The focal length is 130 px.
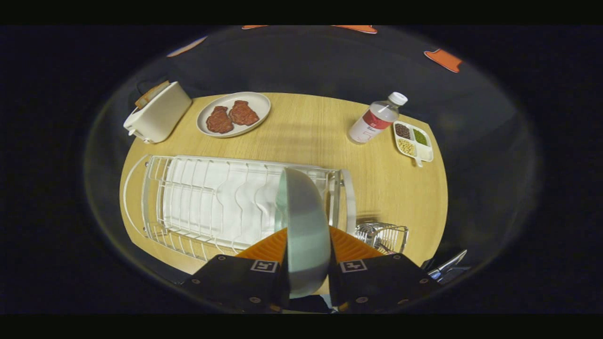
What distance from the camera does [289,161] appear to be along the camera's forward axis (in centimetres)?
27.2

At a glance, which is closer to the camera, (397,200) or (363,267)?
(363,267)

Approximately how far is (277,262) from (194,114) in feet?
1.50

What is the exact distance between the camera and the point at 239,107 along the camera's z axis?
0.932 feet

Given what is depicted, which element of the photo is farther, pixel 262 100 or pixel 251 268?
pixel 262 100

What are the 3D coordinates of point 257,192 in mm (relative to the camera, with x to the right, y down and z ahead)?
(-89, 46, 245)

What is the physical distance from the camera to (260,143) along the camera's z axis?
0.28 m

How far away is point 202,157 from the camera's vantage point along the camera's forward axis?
0.823ft

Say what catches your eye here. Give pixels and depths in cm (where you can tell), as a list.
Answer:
- dish rack (206,198): 23.1 cm
- plate (305,226)

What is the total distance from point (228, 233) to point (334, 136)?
329 millimetres

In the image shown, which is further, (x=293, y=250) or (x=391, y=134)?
(x=391, y=134)

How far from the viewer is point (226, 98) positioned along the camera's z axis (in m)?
0.30

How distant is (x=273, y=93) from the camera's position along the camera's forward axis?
0.33 meters

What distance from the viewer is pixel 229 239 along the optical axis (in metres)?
0.21

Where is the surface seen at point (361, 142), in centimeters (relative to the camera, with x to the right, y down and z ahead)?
(14.7, -6.5, 28.7)

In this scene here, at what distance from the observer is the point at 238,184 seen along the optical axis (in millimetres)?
245

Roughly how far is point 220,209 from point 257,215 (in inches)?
3.33

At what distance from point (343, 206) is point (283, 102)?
0.30 m
